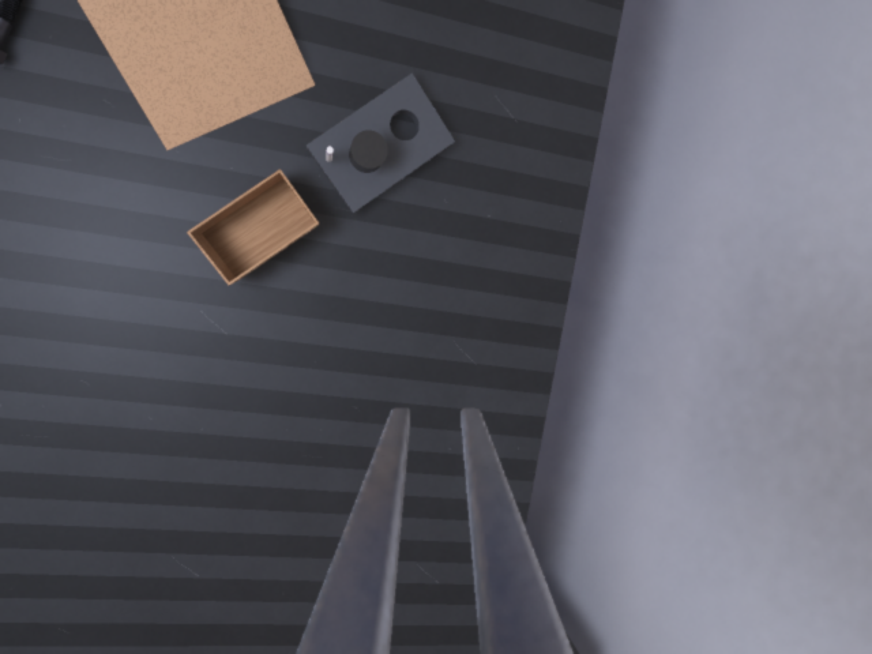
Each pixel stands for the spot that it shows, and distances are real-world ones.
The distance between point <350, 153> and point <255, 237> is 10.8 cm.
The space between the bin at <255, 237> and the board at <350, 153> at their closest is 2.9 cm.
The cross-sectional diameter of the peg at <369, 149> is 2.9 cm.
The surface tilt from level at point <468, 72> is 0 deg.
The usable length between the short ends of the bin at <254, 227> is 8.0 cm.
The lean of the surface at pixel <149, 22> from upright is 77 deg.
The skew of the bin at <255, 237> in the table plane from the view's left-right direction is 34 deg.
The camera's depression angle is 75 deg.
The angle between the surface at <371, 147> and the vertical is 90 deg.
